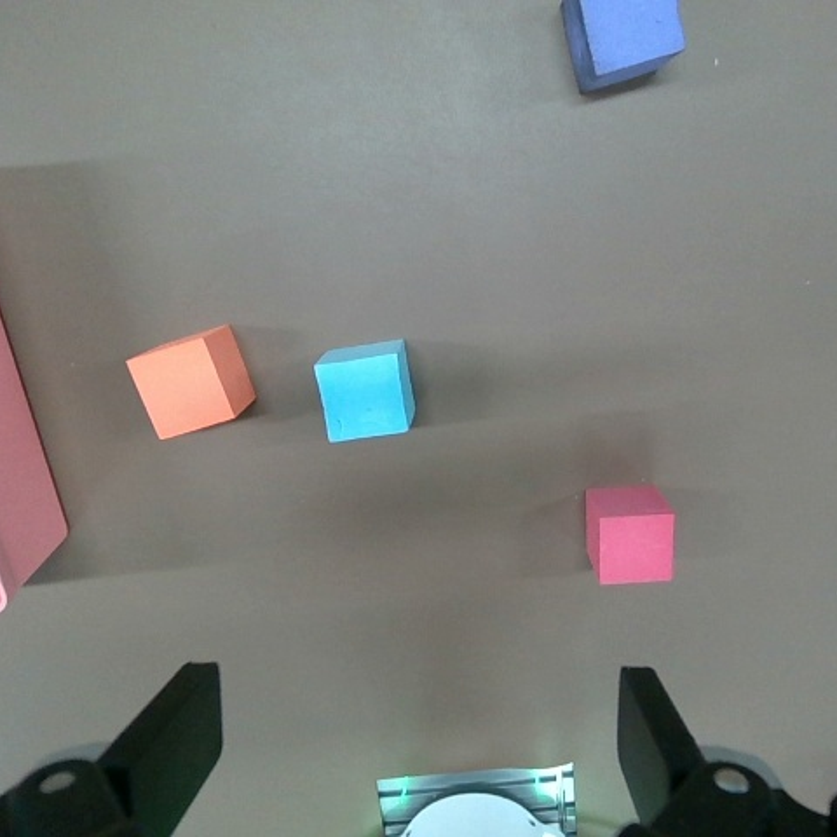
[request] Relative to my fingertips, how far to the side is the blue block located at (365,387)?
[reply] I'd say 2.5 inches to the left.
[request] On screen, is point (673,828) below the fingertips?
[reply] Yes.
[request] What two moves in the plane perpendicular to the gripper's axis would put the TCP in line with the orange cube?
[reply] Move 7.2 inches to the left and 2.6 inches up to align with the orange cube.
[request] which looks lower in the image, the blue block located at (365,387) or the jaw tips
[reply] In the image, the jaw tips appear lower than the blue block located at (365,387).
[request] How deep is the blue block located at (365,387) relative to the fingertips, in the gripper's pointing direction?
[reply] It's 12.9 inches.
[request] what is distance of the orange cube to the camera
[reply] 18.9 inches.
